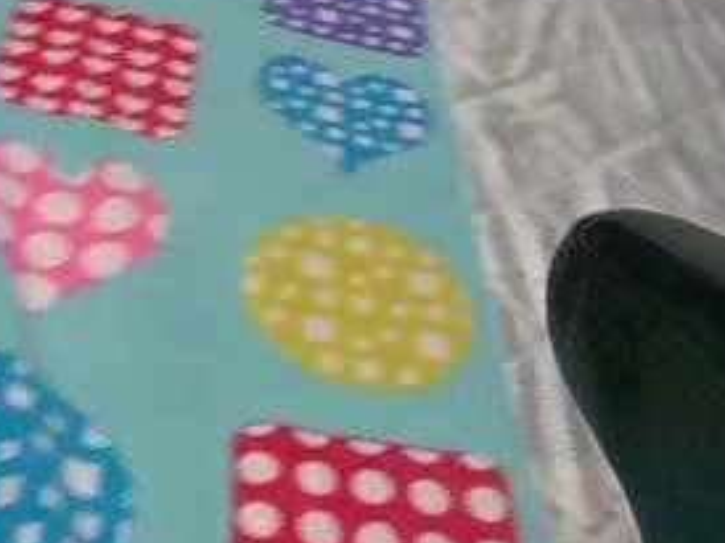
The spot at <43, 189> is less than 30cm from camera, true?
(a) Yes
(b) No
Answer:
b
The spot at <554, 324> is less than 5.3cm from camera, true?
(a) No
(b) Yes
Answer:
a
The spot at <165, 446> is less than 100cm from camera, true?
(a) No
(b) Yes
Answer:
b
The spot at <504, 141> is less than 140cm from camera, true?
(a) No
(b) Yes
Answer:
b
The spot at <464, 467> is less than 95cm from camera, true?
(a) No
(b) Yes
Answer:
b
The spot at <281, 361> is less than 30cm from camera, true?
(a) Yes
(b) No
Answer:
b
